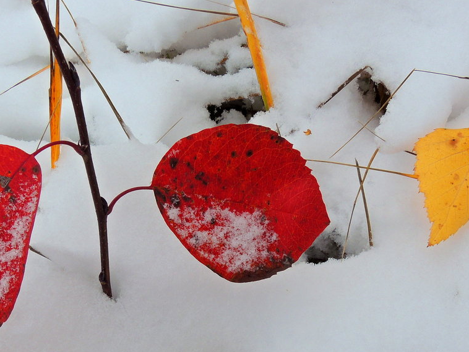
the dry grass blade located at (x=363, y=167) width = 0.1 cm
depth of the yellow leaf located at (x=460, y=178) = 18.3 cm
